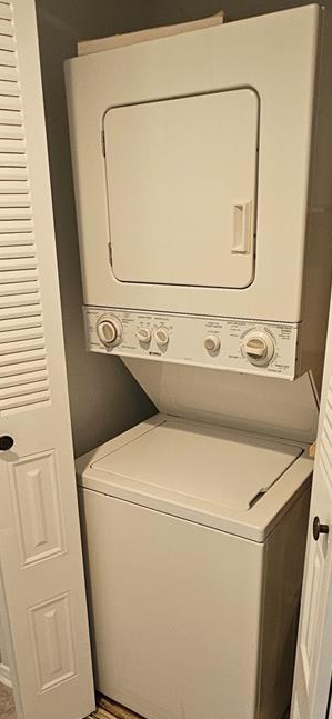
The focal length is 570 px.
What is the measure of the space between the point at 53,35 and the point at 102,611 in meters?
1.65

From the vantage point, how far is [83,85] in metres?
1.48

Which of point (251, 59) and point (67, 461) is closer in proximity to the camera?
point (251, 59)

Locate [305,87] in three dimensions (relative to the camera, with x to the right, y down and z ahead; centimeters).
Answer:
(28, -54, 121)

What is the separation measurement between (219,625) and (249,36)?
1.36m

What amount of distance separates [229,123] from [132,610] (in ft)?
4.25

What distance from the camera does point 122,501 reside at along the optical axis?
4.94ft

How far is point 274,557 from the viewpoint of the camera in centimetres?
136

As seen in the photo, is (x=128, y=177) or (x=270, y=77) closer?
(x=270, y=77)

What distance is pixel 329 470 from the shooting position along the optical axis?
40.4 inches

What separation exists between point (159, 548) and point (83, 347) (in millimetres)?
671

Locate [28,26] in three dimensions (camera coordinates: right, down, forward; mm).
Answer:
(-309, -733, 1350)

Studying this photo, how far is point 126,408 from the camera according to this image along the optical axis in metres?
2.00

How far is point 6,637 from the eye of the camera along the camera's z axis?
5.53 ft

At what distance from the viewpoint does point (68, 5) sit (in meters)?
1.69

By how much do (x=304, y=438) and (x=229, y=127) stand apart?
87 centimetres

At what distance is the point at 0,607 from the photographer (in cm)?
164

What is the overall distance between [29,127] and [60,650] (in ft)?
4.67

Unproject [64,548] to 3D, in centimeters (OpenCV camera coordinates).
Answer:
(-29, 54, 156)

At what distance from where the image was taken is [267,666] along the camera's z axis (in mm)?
1448
